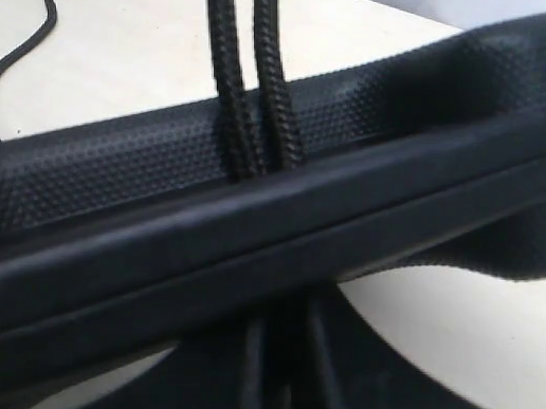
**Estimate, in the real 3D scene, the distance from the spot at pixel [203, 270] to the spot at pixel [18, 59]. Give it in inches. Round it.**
about 16 in

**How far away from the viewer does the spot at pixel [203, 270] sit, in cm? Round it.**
about 8 cm

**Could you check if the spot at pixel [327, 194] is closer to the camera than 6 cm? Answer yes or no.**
no

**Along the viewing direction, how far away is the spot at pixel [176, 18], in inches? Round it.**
about 18 in

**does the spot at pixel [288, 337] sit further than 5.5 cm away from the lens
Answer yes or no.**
yes

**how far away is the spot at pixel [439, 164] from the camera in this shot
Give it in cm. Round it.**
about 9 cm

